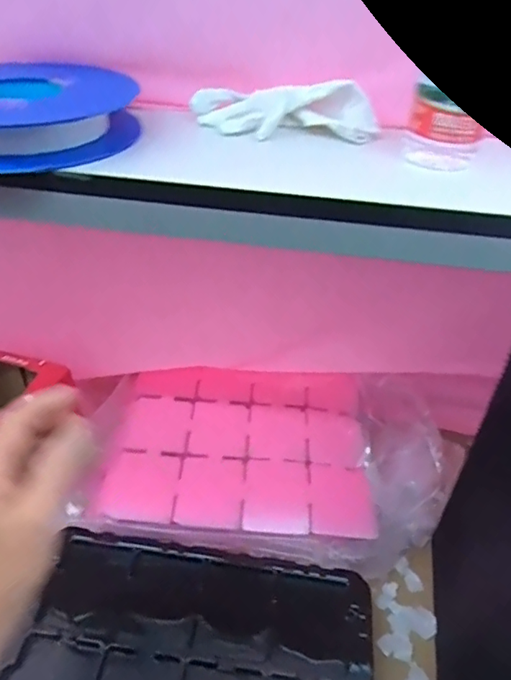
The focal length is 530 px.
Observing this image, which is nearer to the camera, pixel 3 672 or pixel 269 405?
pixel 3 672

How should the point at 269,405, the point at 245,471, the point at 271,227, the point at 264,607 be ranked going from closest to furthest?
the point at 271,227
the point at 264,607
the point at 245,471
the point at 269,405

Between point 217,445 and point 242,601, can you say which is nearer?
point 242,601

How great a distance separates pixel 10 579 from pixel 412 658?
1.552 feet

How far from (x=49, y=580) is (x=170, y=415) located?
24.6cm

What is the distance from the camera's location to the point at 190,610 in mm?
584

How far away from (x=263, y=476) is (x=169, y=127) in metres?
0.424

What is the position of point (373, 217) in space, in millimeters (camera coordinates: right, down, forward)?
(92, -96, 418)

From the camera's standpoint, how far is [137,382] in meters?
0.780

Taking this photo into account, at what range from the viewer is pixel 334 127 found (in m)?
0.499

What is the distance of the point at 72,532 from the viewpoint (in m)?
0.629

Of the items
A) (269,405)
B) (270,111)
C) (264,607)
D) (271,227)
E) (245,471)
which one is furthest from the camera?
(269,405)

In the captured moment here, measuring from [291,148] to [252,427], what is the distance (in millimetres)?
379

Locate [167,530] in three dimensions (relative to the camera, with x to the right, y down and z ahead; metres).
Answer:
(-0.102, 0.221, 0.618)

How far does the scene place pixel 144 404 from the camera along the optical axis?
764 mm

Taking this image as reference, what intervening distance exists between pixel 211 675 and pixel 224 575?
0.101 meters

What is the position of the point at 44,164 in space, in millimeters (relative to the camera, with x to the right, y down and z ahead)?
(-170, -141, 431)

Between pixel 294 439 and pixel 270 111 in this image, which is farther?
pixel 294 439

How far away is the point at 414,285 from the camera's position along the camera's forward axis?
0.789 m

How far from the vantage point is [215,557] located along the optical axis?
612mm

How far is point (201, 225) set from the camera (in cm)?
45.2

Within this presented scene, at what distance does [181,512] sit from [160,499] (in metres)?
0.031

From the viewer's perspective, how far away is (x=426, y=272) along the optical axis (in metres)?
0.767
